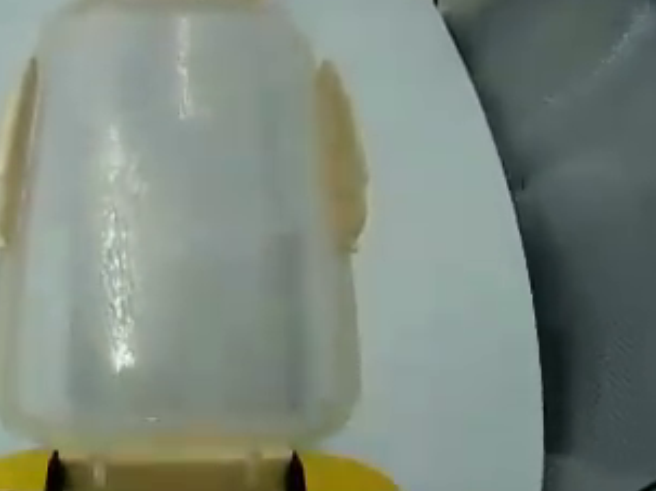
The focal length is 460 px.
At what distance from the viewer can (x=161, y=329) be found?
15.8 centimetres

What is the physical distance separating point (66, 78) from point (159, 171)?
7.0cm

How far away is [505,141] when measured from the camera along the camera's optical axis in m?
0.327

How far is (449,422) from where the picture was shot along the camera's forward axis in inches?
9.14

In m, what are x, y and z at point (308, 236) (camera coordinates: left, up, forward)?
(0.008, 0.004, 0.192)

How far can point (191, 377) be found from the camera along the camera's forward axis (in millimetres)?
158

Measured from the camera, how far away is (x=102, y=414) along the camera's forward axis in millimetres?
143

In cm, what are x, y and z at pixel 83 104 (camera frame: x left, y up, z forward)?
(10.5, 6.4, 17.6)

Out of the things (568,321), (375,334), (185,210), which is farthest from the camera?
(568,321)

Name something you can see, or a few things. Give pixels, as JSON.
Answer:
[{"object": "clear plastic food container", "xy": [172, 226]}]

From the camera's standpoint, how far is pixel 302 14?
0.297 meters

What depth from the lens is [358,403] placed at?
222 millimetres

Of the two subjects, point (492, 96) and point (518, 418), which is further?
point (492, 96)

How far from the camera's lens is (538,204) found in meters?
0.320

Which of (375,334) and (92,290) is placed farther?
(375,334)

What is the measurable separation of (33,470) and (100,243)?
0.101 metres

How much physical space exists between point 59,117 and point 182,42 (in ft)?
0.230

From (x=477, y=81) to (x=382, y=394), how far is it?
0.244 metres
